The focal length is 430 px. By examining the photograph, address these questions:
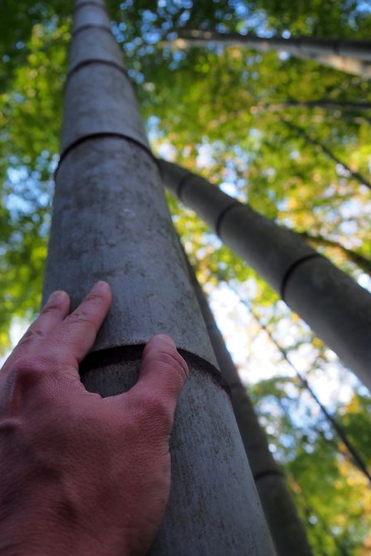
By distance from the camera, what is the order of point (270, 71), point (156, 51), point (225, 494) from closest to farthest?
point (225, 494) → point (156, 51) → point (270, 71)

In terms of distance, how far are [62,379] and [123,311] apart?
0.19 m

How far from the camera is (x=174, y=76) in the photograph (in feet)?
22.1

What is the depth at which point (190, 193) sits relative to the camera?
2.57 metres

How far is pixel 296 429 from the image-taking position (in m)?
8.70

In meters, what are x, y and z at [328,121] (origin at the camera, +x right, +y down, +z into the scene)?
(2.54, -2.77, 7.53)

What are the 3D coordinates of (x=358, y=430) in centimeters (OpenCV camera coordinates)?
(296, 261, 735)

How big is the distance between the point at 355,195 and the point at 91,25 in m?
7.25

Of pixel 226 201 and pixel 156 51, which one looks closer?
pixel 226 201

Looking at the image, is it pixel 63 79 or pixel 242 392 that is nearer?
pixel 242 392

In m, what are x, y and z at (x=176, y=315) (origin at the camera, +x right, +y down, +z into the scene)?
(-0.02, 0.07, 0.84)

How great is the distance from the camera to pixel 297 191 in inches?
324

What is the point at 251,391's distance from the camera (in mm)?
8916

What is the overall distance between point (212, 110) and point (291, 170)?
70.2 inches

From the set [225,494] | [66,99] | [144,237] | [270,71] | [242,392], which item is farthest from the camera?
[270,71]

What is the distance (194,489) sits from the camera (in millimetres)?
589

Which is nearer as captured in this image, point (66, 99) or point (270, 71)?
point (66, 99)

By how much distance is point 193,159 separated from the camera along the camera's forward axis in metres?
8.23

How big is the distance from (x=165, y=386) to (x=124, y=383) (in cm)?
8

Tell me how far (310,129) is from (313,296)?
725cm

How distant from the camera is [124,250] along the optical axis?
3.04ft

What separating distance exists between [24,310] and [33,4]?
4596mm

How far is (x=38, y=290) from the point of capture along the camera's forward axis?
6687 mm
